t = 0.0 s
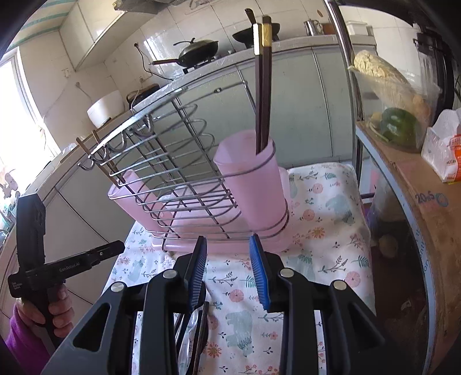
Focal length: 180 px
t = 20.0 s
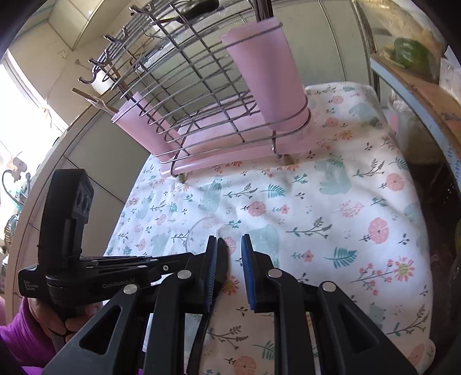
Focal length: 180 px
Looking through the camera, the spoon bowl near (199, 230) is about 224 mm away.
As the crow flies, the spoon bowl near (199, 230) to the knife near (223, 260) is 57 mm.
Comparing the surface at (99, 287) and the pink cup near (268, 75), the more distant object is the pink cup near (268, 75).
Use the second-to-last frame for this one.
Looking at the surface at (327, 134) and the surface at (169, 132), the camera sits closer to the surface at (327, 134).
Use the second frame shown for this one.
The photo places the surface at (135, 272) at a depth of 108 mm.
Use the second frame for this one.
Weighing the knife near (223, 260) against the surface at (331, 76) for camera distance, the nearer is the knife near (223, 260).
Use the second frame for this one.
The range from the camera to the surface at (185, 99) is 1030 mm.
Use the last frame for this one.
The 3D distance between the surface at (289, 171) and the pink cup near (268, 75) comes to 116 mm.
